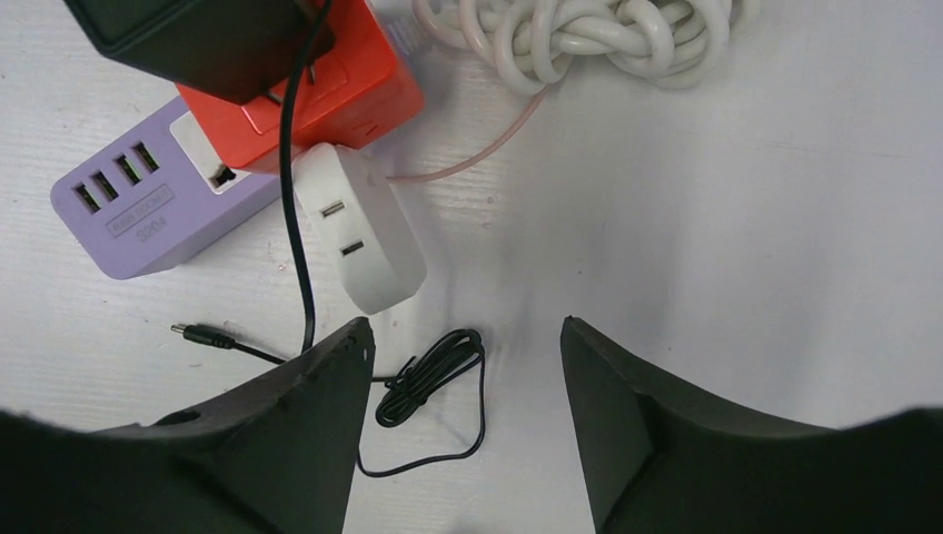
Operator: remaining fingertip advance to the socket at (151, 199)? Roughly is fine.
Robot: about 7 cm
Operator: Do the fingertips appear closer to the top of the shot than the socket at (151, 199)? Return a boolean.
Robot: false
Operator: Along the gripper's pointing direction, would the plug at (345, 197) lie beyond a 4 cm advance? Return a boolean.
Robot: false
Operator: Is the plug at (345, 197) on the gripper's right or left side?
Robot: left
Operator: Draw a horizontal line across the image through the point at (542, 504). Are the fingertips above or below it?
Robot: above
